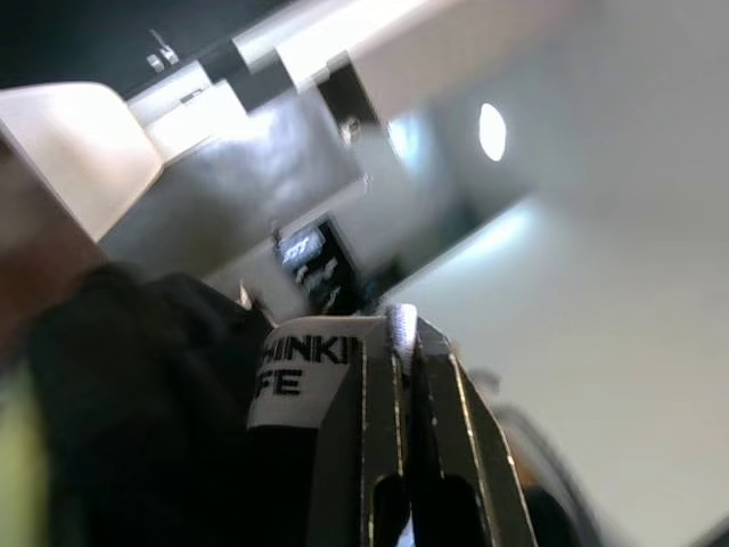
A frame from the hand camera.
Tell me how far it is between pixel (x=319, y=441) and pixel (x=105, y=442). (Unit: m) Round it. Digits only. 0.06
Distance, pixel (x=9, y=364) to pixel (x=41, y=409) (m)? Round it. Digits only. 0.03
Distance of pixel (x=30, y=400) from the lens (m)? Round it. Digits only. 0.11
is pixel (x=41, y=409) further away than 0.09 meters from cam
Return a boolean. true
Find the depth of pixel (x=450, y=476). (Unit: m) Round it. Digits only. 0.06
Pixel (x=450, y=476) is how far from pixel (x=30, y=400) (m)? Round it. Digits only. 0.10
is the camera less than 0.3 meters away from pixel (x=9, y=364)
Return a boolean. true
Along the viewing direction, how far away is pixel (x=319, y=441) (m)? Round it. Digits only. 0.07
